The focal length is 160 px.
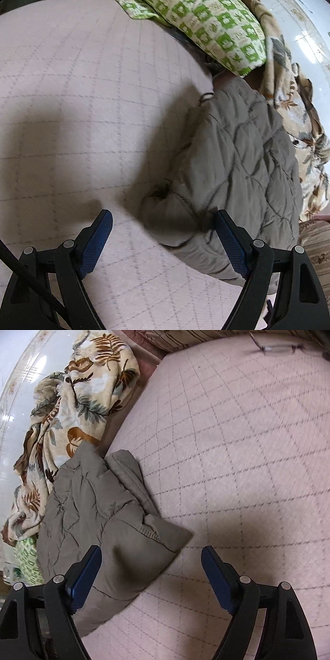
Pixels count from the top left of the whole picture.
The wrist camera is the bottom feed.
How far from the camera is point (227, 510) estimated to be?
13.5cm

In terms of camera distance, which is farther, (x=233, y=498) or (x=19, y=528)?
(x=19, y=528)

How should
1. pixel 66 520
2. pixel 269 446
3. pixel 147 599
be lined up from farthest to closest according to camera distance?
pixel 66 520
pixel 147 599
pixel 269 446

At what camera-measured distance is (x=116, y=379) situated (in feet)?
1.06

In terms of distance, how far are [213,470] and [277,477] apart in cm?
6.9

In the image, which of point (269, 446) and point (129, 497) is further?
point (129, 497)

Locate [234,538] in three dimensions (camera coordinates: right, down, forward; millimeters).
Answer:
(60, 36, 122)

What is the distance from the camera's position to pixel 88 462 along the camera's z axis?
0.745 feet

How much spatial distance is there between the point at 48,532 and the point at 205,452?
36.2 centimetres

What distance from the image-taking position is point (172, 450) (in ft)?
0.70

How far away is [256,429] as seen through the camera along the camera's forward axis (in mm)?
129

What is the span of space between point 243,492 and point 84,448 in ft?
0.89

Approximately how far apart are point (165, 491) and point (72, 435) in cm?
36.7

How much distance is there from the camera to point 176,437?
21.3 centimetres

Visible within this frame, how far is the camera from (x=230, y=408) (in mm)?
156

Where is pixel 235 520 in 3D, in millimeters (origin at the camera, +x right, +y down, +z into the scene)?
(62, 21, 126)

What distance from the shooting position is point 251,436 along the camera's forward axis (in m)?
0.13

